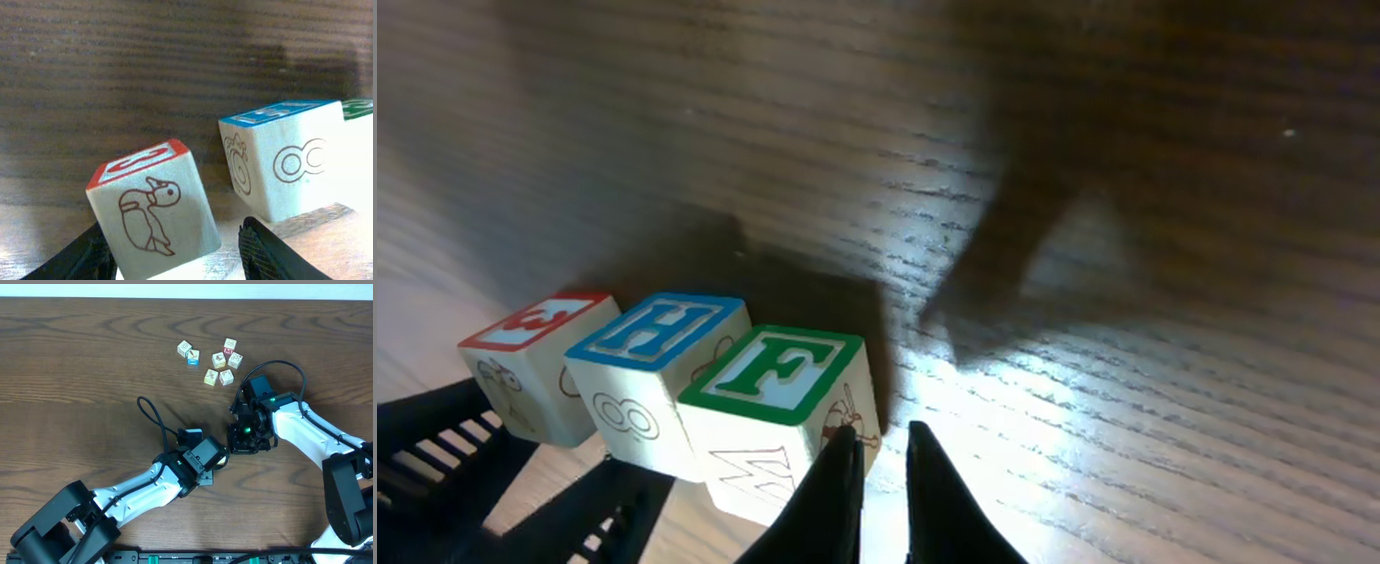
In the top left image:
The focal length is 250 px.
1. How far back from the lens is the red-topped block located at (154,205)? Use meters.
I'd say 0.067 meters.
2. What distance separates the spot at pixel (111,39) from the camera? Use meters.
It's 0.087 meters away.
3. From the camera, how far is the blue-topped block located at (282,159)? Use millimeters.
Maybe 74 millimeters.
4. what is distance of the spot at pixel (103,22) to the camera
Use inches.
Close to 3.4 inches.
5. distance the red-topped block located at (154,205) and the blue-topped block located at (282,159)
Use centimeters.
approx 3.9 centimeters
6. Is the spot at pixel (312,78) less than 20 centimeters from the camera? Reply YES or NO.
YES
